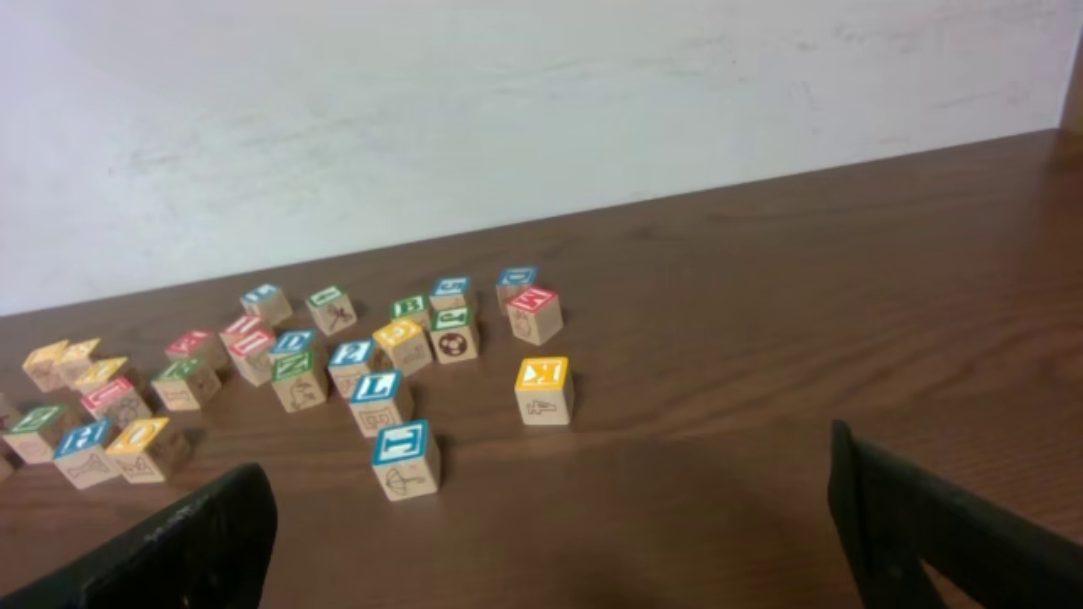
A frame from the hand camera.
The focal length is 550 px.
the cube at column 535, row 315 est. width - 40 millimetres
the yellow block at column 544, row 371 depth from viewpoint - 341 millimetres
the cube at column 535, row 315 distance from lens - 404 millimetres
